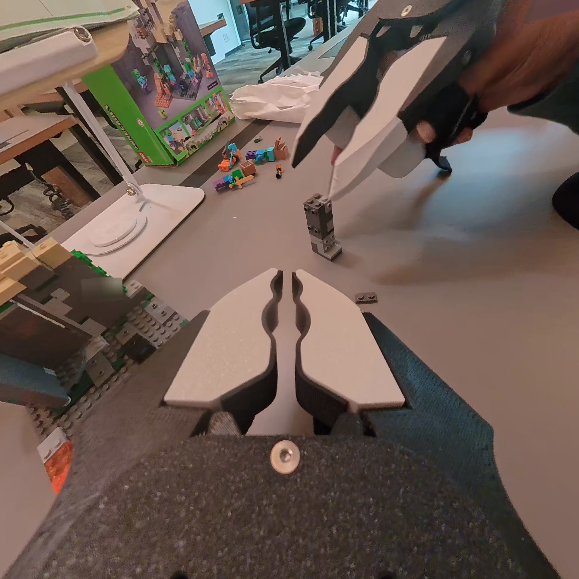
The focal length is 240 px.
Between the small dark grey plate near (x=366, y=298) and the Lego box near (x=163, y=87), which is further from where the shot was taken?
Lego box
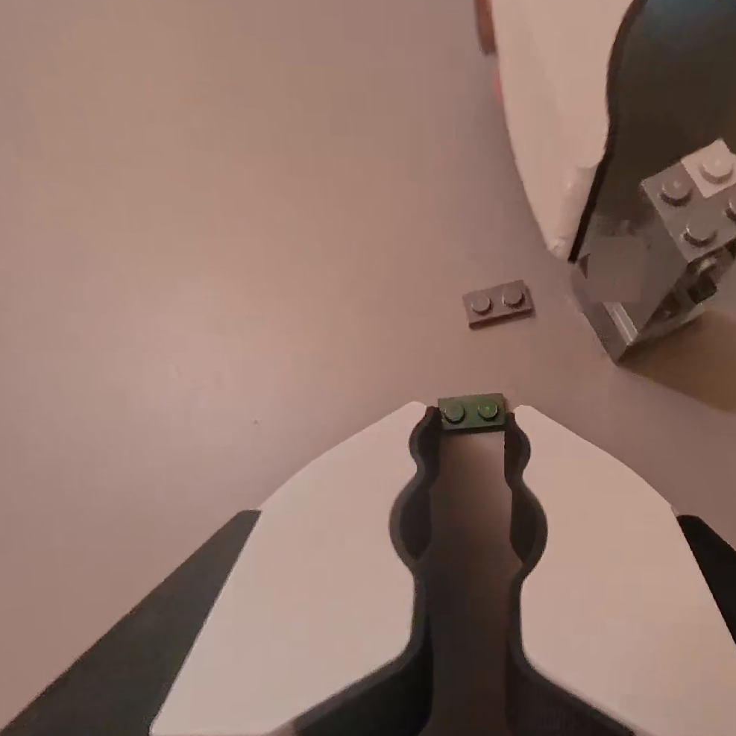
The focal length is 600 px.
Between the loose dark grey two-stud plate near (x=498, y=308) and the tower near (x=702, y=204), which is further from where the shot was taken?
loose dark grey two-stud plate
